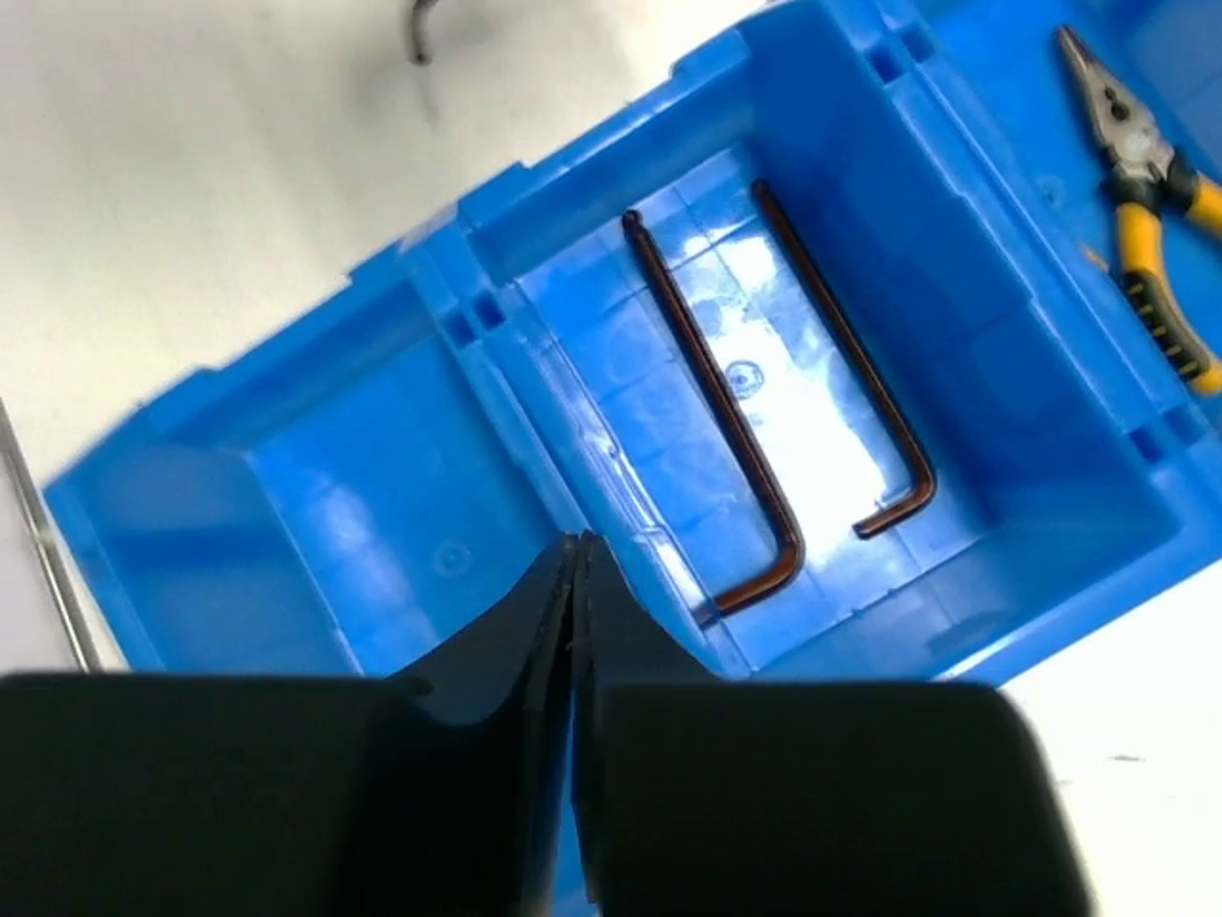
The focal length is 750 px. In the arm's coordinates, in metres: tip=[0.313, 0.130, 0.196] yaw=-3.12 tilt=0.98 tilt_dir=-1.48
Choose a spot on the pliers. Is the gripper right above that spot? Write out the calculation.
Pliers: pixel (1152, 176)
Spot straight below the gripper: (633, 544)
Error right in the picture ≈ 0.212 m
Error up in the picture ≈ 0.152 m
Picture right, in the arm's axes = (cos(yaw), sin(yaw)) = (cos(-3.12), sin(-3.12)) = (-1.000, -0.022)
Picture up, in the arm's axes = (-sin(yaw), cos(yaw)) = (0.022, -1.000)
Move = error right × picture right + error up × picture up = 0.212 × (-1.000, -0.022) + 0.152 × (0.022, -1.000) = (-0.209, -0.157) m
Goal = tip + move = (0.313, 0.130) + (-0.209, -0.157) = (0.104, -0.027) m
Length of the move = √((-0.209)² + (-0.157)²) = 0.261 m
Lined up (within 0.02 m)? 0.261 ≥ 0.02, so no
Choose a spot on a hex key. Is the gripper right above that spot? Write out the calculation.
Hex key: pixel (913, 501)
Spot straight below the gripper: (633, 544)
Error right in the picture ≈ 0.118 m
Error up in the picture ≈ 0.019 m
Picture right, in the arm's axes = (cos(yaw), sin(yaw)) = (cos(-3.12), sin(-3.12)) = (-1.000, -0.022)
Picture up, in the arm's axes = (-sin(yaw), cos(yaw)) = (0.022, -1.000)
Move = error right × picture right + error up × picture up = 0.118 × (-1.000, -0.022) + 0.019 × (0.022, -1.000) = (-0.118, -0.022) m
Goal = tip + move = (0.313, 0.130) + (-0.118, -0.022) = (0.195, 0.108) m
Length of the move = √((-0.118)² + (-0.022)²) = 0.120 m
Lined up (within 0.02 m)? 0.120 ≥ 0.02, so no
